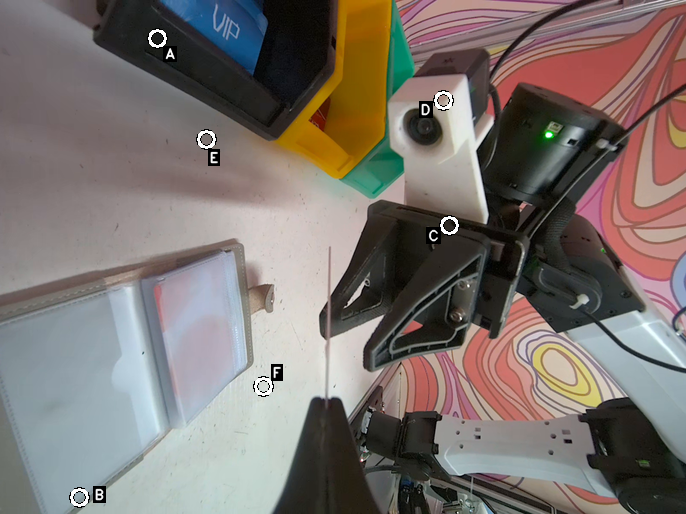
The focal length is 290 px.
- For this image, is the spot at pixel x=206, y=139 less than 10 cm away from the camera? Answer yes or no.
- No
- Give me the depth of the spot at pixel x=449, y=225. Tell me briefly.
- Somewhere near 17.6 cm.
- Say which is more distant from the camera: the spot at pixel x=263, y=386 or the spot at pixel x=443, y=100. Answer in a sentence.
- The spot at pixel x=263, y=386 lies farther out.
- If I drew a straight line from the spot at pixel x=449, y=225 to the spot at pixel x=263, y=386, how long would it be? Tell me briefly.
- Around 21.7 cm, point to point.
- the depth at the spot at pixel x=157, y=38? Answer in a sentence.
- The camera is 12.5 cm from the spot at pixel x=157, y=38.
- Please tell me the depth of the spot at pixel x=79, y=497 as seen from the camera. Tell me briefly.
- 13.5 cm or so.
